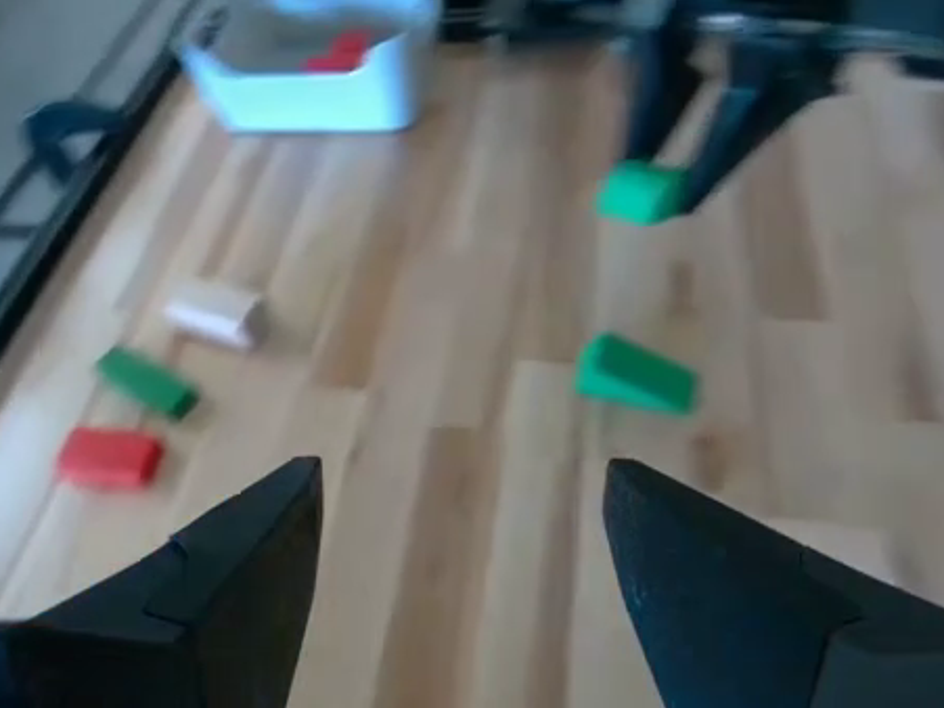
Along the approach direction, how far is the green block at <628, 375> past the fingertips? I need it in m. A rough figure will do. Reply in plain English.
Approximately 0.26 m.
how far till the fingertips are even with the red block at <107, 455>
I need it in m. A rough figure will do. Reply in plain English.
Looks like 0.27 m.
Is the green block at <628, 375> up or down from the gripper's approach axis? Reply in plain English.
The gripper should go down.
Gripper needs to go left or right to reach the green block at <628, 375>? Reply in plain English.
Right for the green block at <628, 375>.
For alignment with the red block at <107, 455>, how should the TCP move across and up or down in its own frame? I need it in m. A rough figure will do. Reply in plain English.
Move 0.19 m left and 0.13 m down.
